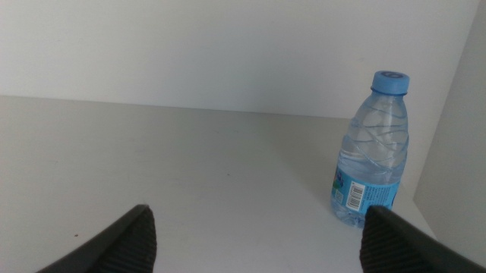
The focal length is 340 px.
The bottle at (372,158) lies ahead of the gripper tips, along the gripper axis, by 8.2 inches.
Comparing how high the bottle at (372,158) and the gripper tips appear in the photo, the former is higher.
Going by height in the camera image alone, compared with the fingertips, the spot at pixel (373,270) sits lower.
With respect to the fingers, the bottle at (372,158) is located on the right.
